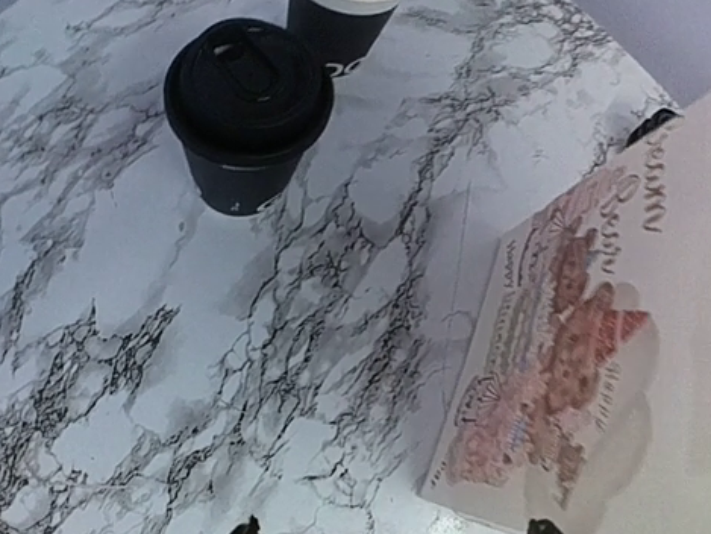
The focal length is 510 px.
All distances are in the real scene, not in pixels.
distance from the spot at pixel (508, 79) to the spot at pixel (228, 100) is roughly thirty-one centimetres
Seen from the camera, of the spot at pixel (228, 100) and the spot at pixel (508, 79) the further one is the spot at pixel (508, 79).
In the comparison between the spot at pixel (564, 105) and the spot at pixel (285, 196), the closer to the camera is the spot at pixel (285, 196).
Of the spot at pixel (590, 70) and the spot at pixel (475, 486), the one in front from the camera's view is the spot at pixel (475, 486).
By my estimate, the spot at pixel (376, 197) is thirty-seven centimetres from the camera.
